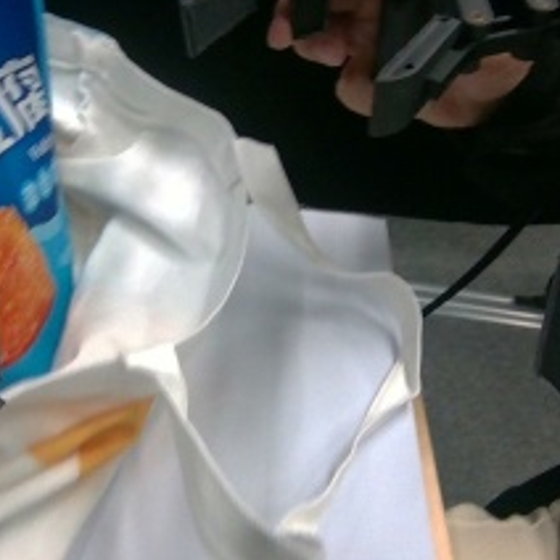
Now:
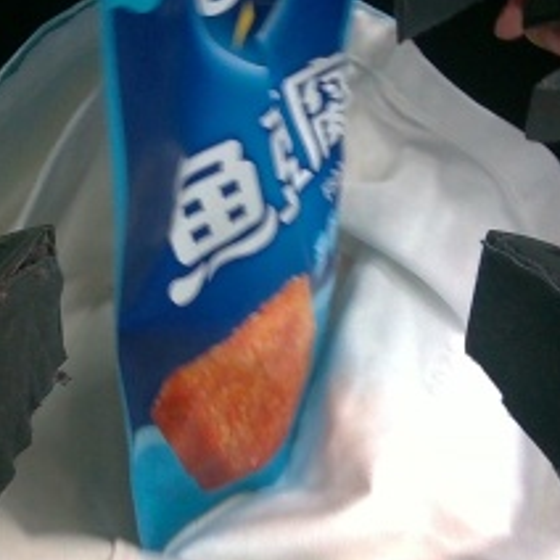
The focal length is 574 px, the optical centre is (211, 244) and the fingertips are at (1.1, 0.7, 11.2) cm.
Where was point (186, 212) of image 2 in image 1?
out of view
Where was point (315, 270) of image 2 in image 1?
[25, 205]
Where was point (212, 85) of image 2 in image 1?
out of view
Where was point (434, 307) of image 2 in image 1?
[162, 245]
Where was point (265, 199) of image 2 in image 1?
out of view
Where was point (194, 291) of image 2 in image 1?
out of view
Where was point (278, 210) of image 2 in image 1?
out of view
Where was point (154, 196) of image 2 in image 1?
out of view
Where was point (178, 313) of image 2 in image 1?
out of view
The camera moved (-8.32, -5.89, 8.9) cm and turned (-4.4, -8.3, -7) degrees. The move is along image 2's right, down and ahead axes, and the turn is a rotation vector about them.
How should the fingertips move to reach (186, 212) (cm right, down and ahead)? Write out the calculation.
Match in image 1: out of view, so can't triangulate
Depth ≈ 14.8 cm
Right of the camera = (x - centre x) · depth / focal length = (186 - 211) · 14.8 / 574 = -0.6 cm
Down from the camera = (y - centre y) · depth / focal length = (212 - 244) · 14.8 / 574 = -0.8 cm
From the fingertips = (right, down, depth) - fingertips = (-0.6, -0.8, 14.8) - (1.1, 0.7, 11.2) = (-1.7, -1.5, 3.6) cm
Between the fingers? no
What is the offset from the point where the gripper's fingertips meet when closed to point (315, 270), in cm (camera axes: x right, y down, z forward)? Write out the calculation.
Match in image 1: (25, 205)
Lens distortion: small
With the camera's turn undone = (25, 205) rotated by (4.4, 8.3, 7) degrees = (120, 146)
Disparity in x = 120 - 315 = -195 px
Pixels from centre = 120 - 211 = -91 px
Depth = (focal length · move right - pixels from centre · move ahead) / disparity = (574 · (-8.32) - (-91) · 8.9) / (-195) = (-4775.68 - (-809.9)) / (-195) = -3965.78 / (-195) = 20.3 cm
Right of the camera = (x - centre x) · depth / focal length = (315 - 211) · 20.3 / 574 = 3.7 cm
Down from the camera = (y - centre y) · depth / focal length = (270 - 244) · 20.3 / 574 = 0.9 cm
From the fingertips = (right, down, depth) - fingertips = (3.7, 0.9, 20.3) - (1.1, 0.7, 11.2) = (2.6, 0.2, 9.1) cm
Between the fingers? no
